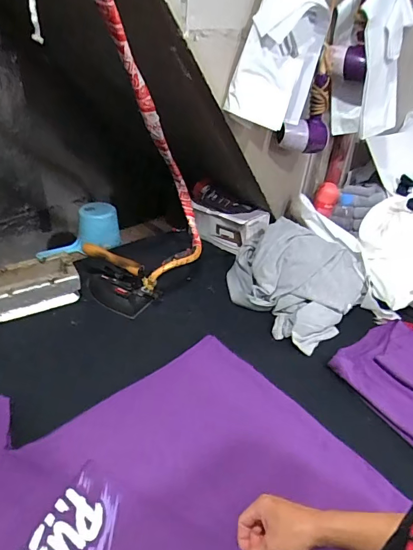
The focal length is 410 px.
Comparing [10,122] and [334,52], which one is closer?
[334,52]

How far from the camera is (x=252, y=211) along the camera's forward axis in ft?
3.883

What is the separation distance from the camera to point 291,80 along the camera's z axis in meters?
0.819

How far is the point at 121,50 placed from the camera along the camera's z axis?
0.664 metres

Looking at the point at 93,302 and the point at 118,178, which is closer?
the point at 93,302

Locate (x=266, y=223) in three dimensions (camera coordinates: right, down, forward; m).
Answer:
(0.177, -0.153, 1.209)

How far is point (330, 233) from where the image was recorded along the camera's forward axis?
113.2 centimetres

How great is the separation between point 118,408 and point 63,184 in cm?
101.1

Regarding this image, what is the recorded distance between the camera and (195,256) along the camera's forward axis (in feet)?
3.398

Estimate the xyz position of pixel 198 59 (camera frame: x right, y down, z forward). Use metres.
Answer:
(-0.014, -0.400, 0.758)

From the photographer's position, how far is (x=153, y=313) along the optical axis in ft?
3.325

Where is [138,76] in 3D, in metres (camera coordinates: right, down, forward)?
(-0.116, -0.341, 0.703)

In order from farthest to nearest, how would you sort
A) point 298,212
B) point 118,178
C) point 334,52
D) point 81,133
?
point 118,178, point 81,133, point 298,212, point 334,52

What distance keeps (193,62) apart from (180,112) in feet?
0.905

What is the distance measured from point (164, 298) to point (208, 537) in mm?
579

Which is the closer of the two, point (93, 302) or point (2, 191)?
point (93, 302)

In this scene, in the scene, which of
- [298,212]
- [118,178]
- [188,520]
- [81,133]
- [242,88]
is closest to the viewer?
[188,520]

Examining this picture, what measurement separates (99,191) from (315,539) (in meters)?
1.399

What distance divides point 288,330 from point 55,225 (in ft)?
3.361

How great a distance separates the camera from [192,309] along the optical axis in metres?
1.050

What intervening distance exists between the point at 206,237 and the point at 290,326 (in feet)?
1.430

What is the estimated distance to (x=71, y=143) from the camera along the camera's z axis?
1.396 metres

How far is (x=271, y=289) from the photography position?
3.299 feet
